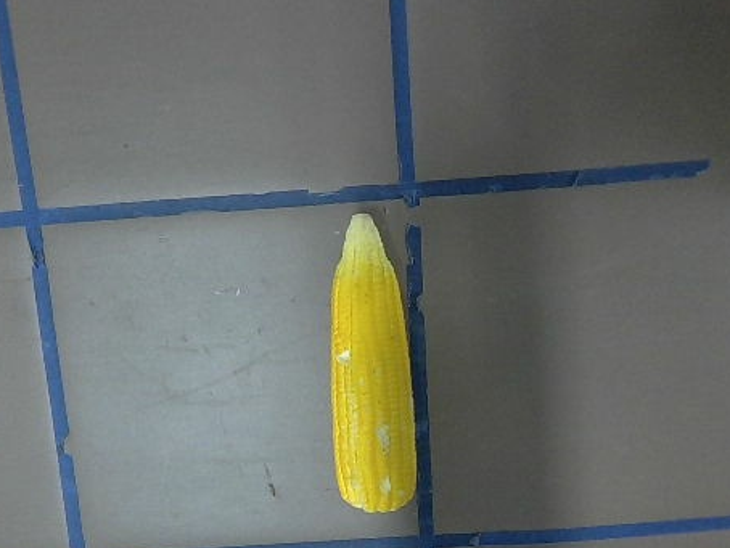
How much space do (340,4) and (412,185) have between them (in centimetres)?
11.6

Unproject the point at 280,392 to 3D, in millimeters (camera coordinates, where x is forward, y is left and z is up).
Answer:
(485, 55, -78)

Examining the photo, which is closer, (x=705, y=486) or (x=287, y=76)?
(x=287, y=76)

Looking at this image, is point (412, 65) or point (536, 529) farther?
point (536, 529)

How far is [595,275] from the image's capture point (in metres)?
0.482

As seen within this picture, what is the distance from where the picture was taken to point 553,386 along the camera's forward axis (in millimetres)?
492

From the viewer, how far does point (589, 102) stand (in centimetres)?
46.6

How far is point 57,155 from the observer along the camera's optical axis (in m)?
0.456

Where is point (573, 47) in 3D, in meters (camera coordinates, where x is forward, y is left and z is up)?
(0.461, -0.124, 0.135)

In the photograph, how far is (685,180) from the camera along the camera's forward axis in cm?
47.6

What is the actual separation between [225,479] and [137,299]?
135mm

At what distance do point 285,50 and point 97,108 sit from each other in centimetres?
12.0

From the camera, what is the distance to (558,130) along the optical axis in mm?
468

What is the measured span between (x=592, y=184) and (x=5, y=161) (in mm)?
364

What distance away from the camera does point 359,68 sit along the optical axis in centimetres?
45.7

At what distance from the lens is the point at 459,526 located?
504 mm

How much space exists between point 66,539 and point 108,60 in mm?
319

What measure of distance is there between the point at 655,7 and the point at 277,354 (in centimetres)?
31.0

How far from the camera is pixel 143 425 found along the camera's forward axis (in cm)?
48.4

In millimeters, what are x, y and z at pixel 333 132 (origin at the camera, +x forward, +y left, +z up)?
(462, 19, 87)

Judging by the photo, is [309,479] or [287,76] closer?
[287,76]
